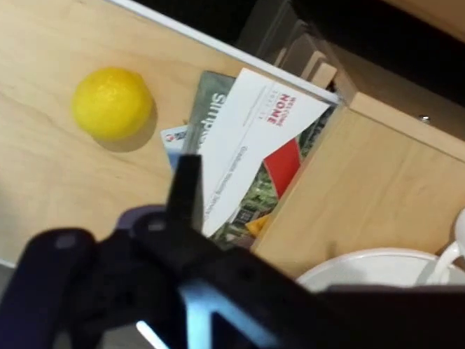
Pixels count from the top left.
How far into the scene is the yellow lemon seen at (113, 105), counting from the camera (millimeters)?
460 mm.
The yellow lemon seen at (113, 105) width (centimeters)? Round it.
7 cm.
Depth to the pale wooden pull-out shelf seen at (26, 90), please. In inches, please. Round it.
20 in.
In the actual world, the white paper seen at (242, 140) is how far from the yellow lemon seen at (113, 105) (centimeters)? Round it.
14 cm.
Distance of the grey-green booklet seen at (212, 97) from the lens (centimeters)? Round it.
52 cm.
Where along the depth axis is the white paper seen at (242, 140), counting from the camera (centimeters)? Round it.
54 cm.
